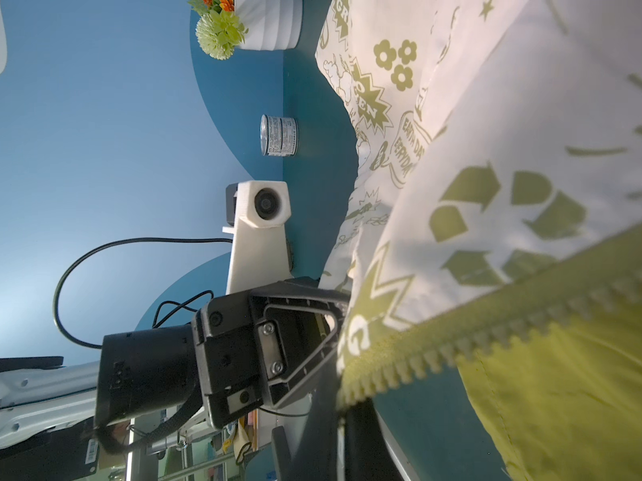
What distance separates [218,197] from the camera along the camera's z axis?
70.7 centimetres

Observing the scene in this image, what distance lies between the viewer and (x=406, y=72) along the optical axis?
17.7 centimetres

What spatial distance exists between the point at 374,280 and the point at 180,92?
725 millimetres

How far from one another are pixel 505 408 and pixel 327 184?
31.8 cm

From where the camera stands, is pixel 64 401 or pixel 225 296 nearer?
pixel 225 296

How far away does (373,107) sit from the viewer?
0.720 feet

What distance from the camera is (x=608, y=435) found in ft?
0.365

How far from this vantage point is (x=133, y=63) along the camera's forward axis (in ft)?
1.912

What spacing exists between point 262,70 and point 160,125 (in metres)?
0.272

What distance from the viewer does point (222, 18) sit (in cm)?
41.9

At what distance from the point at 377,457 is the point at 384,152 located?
204 millimetres

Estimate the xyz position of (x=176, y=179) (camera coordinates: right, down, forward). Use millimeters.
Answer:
(-346, -142, 666)

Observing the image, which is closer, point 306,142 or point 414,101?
point 414,101

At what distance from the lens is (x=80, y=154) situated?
1.945 ft

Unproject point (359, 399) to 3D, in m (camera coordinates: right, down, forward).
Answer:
(0.010, 0.038, 0.071)

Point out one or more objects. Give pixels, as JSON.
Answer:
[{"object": "olive zipper strip", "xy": [531, 308]}]

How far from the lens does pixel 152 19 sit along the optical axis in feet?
1.882

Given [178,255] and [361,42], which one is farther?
[178,255]
